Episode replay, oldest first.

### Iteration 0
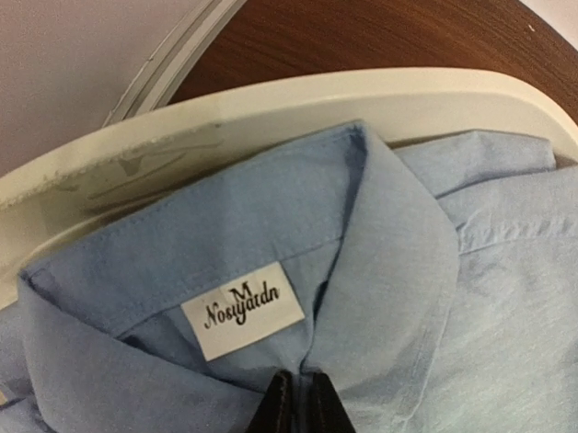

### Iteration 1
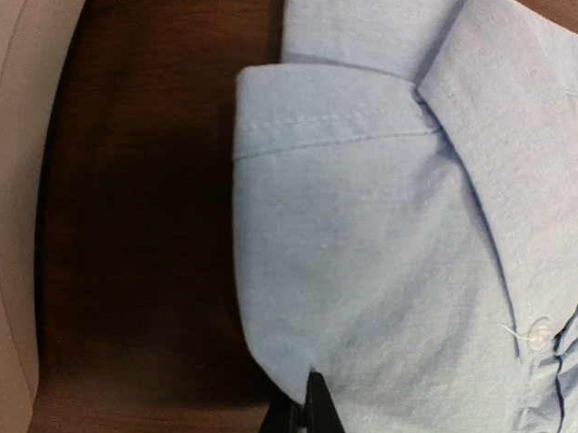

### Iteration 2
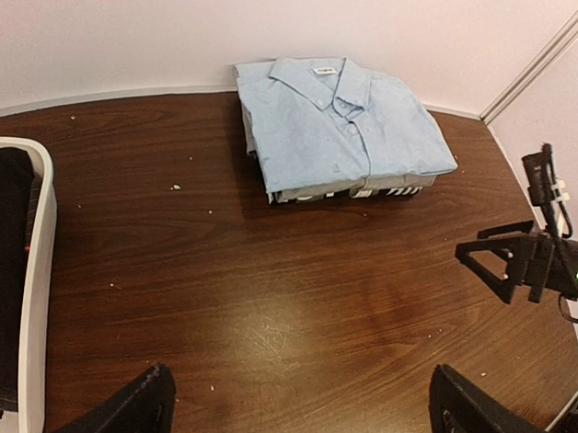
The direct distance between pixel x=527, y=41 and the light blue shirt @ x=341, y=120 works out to 559 millimetres.
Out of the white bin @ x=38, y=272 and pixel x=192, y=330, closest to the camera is the white bin @ x=38, y=272.
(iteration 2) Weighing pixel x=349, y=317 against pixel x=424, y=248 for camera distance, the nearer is pixel x=349, y=317.
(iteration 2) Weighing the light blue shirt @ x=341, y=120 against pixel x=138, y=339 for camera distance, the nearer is pixel x=138, y=339.
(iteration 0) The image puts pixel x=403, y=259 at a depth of 87 millimetres.
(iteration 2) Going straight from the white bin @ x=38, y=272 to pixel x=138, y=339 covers 122 millimetres.
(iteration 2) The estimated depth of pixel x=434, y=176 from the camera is 404 millimetres.
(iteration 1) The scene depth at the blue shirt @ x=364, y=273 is 85 millimetres.
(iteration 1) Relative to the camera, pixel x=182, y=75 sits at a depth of 87 millimetres.
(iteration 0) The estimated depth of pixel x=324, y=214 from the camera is 86 millimetres.
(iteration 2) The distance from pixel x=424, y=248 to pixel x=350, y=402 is 245 millimetres.
